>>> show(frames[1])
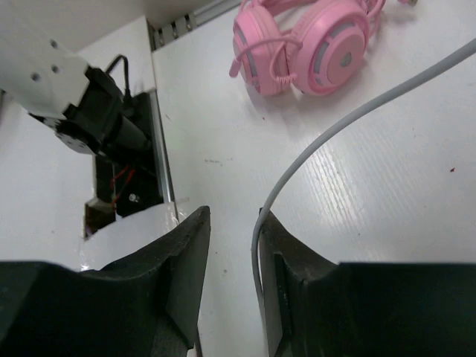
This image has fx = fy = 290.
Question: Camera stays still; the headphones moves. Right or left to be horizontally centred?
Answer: left

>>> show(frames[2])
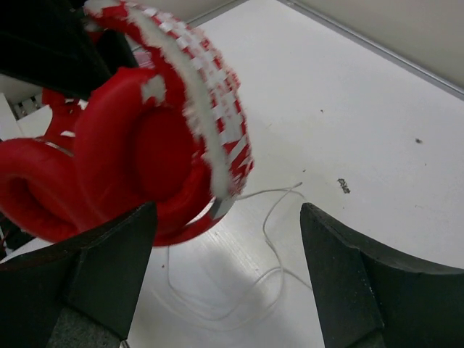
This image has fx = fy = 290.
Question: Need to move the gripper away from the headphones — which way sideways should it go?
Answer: right

